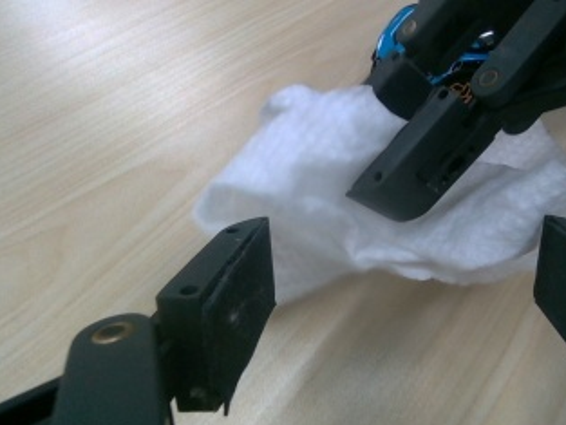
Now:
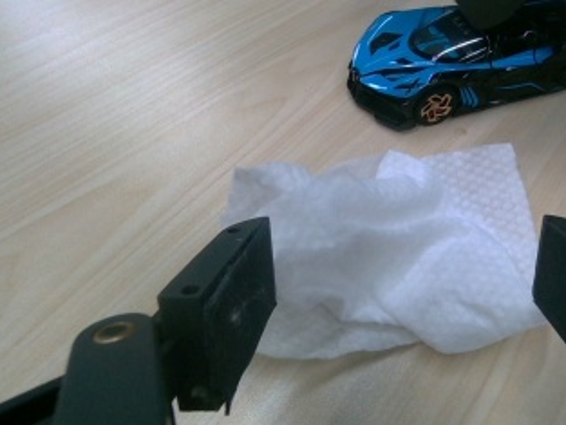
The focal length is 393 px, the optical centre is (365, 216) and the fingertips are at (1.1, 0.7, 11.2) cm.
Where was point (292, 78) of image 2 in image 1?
[318, 67]
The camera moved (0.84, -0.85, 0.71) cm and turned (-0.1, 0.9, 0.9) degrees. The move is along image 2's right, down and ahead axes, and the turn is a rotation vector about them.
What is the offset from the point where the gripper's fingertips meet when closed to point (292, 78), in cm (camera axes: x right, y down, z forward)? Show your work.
In image 1: (318, 67)
Lens distortion: small
Corrected for the turn = (318, 67) rotated by (0.1, -0.9, -0.9) degrees = (309, 67)
Shift in x = 309 − 292 = 17 px
Pixels from centre = 309 − 365 = -56 px
Depth = (focal length × move right − pixels from centre × move ahead) ÷ shift = (393 × 0.84 − (-56) × 0.71) ÷ 17 = (330.12 − (-39.76)) ÷ 17 = 369.88 ÷ 17 = 21.8 cm
Right of the camera = (x − centre x) × depth ÷ focal length = (292 − 365) × 21.8 ÷ 393 = -4.0 cm
Down from the camera = (y − centre y) × depth ÷ focal length = (78 − 216) × 21.8 ÷ 393 = -7.7 cm
Offset = (right, down, depth) − fingertips = (-4.0, -7.7, 21.8) − (1.1, 0.7, 11.2) = (-5.1, -8.4, 10.6) cm
Is that point where the fingertips would close? no
